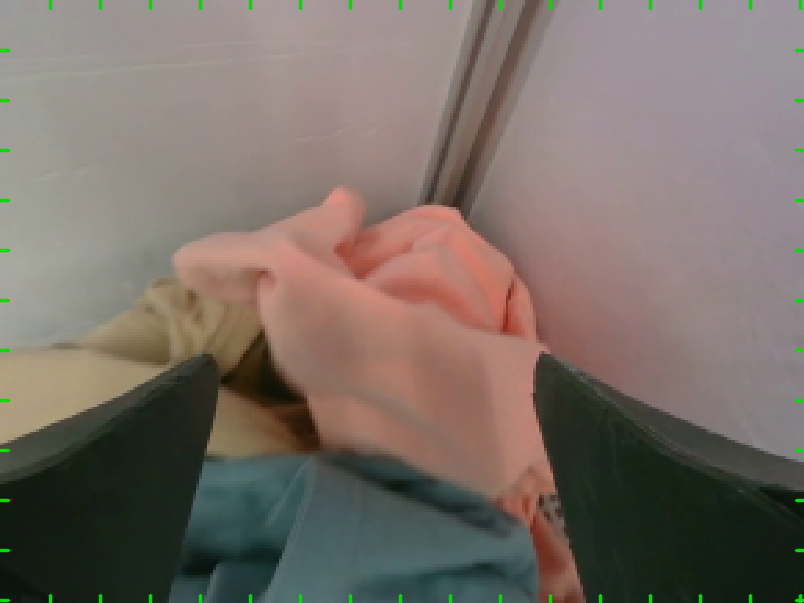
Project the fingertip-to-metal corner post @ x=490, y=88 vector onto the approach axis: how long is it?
209 mm

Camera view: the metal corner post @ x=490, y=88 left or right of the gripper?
right

